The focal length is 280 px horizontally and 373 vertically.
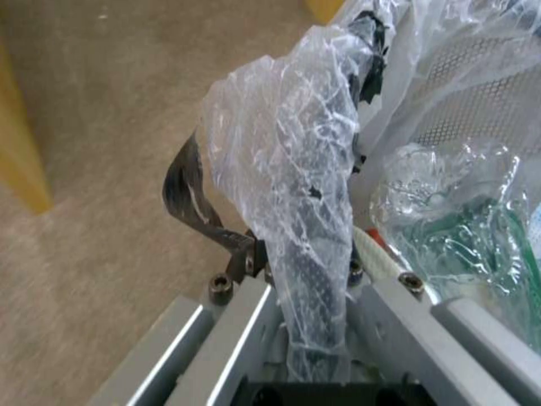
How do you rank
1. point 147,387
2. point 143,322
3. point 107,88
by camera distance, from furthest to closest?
point 107,88 > point 143,322 > point 147,387

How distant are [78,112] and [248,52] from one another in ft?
1.119

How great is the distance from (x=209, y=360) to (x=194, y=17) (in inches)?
26.09

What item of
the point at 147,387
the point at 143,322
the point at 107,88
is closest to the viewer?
the point at 147,387

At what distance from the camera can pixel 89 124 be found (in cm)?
44.7

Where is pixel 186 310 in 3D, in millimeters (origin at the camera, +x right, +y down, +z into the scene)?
(-26, 25, 87)

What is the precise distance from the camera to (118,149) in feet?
1.448

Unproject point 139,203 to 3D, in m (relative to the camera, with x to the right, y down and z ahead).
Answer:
(-0.200, -0.002, 0.421)

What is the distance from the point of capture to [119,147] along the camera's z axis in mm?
444

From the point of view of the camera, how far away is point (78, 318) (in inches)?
13.89

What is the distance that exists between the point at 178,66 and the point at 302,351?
54.4cm

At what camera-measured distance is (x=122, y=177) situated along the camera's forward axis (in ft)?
1.396

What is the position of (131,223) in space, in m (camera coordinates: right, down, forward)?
(-0.205, 0.020, 0.407)

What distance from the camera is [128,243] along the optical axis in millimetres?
395

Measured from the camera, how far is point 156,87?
508 millimetres

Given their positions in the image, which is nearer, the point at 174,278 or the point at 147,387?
the point at 147,387

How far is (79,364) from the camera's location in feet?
1.110

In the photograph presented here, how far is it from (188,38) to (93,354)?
0.473 m

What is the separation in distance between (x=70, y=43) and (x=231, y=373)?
645 mm

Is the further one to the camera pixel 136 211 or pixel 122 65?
pixel 122 65

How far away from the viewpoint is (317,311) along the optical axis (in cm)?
9.7

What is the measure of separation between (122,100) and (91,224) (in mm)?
181
